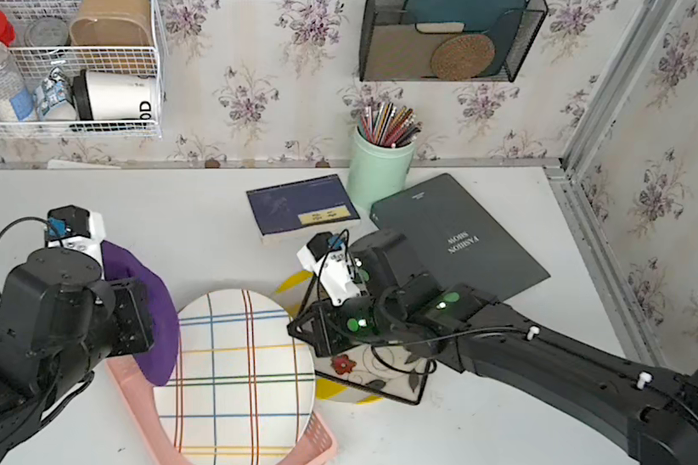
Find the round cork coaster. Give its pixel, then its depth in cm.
(458, 57), 99.6 cm
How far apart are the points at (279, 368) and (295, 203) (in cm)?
40.2
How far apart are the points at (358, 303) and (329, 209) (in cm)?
42.4
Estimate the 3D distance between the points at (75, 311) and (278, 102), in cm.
78.0
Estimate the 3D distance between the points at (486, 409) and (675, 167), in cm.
50.5
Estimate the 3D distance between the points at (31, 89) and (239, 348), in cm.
50.6
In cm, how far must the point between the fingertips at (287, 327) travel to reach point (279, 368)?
5.9
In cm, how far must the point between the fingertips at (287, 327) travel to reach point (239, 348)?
7.9
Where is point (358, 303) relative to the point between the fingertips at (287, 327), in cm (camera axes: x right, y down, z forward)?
8.0, -4.5, -9.9
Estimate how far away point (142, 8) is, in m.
0.914
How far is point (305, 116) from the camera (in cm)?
118.2
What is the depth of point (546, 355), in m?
0.536
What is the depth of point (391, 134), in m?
1.105
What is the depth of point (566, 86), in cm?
115.0
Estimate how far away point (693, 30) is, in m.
0.951
